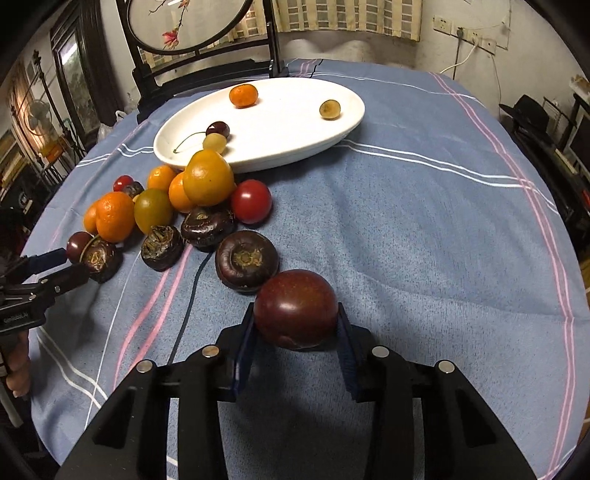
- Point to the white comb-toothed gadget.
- I don't see the white comb-toothed gadget anywhere in the frame.
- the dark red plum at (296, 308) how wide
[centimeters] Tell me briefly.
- 3.9 cm or so.
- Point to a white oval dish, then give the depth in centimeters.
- (295, 147), 16.0 cm
